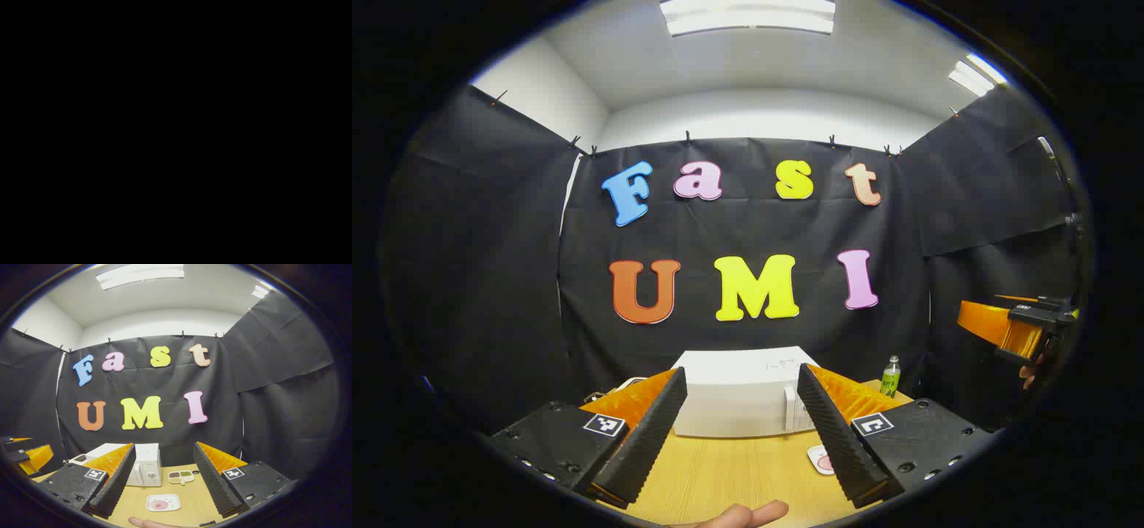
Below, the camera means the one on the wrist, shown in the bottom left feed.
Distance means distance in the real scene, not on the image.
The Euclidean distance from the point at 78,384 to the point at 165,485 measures 46.8 inches.
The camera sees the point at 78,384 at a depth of 32.4 inches.
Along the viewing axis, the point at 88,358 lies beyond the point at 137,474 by 17.1 inches.
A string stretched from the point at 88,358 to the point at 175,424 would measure 43.8 inches.
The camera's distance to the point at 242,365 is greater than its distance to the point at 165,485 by 16.6 inches.
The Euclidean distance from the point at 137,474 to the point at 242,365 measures 47.1 inches.
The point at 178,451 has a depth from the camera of 35.0 inches.
